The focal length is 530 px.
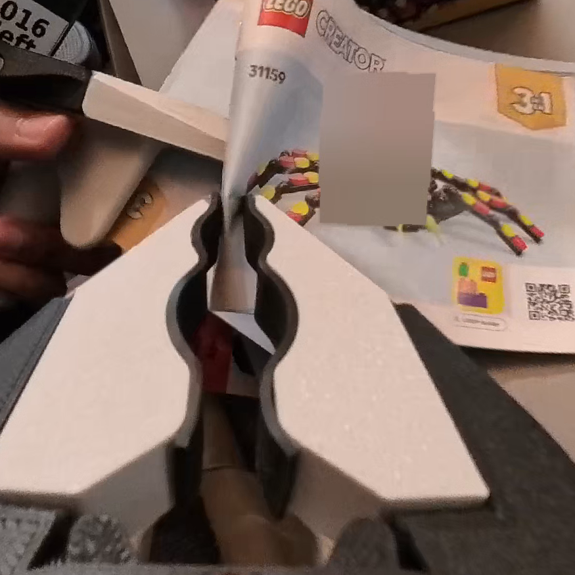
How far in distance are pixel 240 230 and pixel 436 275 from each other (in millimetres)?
76

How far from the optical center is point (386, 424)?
0.08m

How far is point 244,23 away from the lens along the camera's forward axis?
0.15m

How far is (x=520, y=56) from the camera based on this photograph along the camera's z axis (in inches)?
8.98

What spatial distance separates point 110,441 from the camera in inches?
2.75

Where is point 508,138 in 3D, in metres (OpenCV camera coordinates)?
(0.082, -0.057, 0.205)

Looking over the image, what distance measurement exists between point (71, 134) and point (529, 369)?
6.59 inches

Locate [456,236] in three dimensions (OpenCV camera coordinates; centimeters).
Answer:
(5.8, -1.8, 19.0)

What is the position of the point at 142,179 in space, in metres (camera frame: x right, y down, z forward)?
(-0.051, -0.038, 0.180)

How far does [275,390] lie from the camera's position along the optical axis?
7.9cm

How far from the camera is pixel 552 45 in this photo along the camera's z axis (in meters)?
0.22

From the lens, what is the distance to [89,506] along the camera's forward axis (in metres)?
0.06

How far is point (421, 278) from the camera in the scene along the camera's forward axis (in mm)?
184

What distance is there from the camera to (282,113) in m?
0.15
